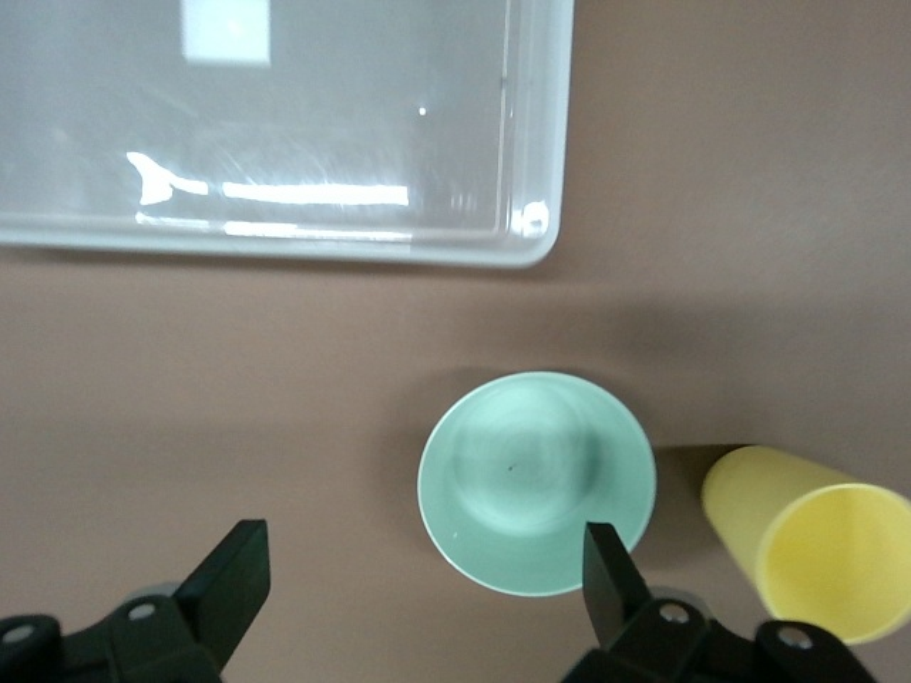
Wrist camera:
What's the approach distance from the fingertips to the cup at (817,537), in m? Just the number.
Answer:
0.124
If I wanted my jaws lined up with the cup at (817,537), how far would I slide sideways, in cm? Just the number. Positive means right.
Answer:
20.1
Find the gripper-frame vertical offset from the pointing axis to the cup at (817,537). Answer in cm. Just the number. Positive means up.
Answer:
-5.0
